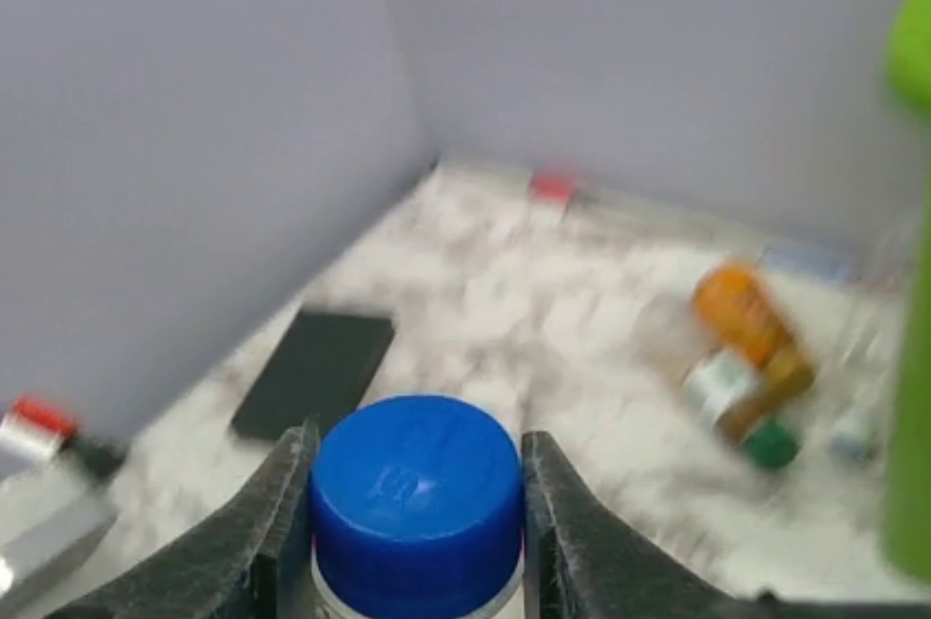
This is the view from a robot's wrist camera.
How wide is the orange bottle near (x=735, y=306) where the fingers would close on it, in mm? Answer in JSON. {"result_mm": 42}
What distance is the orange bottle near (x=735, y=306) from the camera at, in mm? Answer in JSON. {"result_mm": 692}
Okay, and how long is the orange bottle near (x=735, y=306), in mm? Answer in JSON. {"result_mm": 120}
